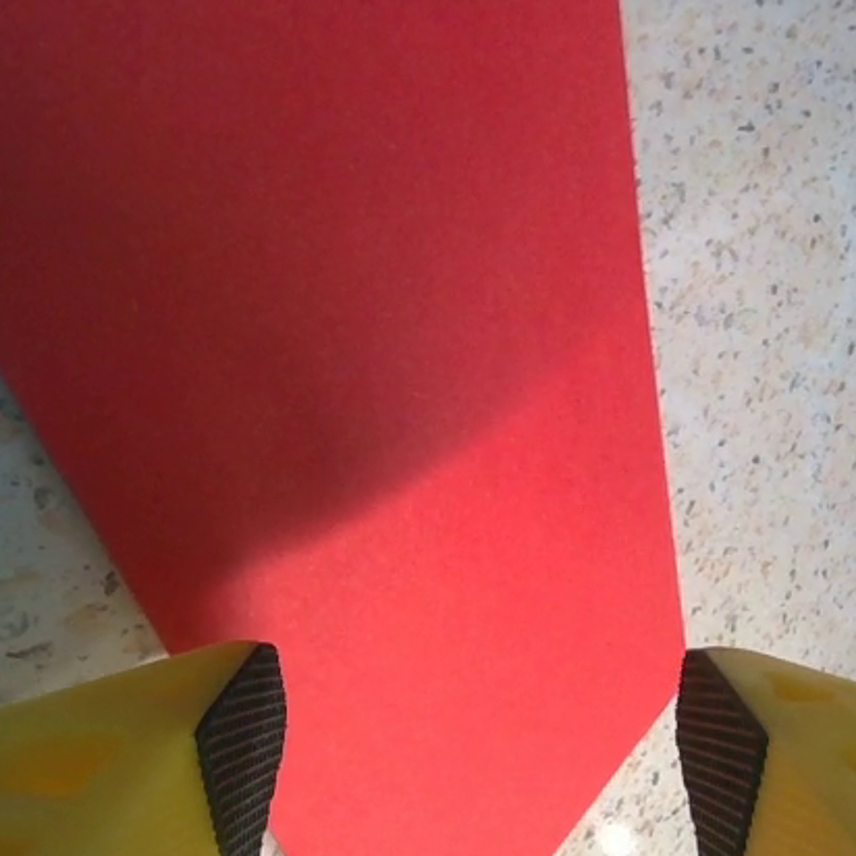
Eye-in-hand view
Up or down, and how much, to bring the fingers in line with the red paper located at (258, 171) in the wrist camera picture? -> 53 millimetres up
For the next grasp on the red paper located at (258, 171), shift left or shift right? -> left
what's the forward distance to the red paper located at (258, 171) from the fingertips along the gripper's pointing direction -> about 27 millimetres
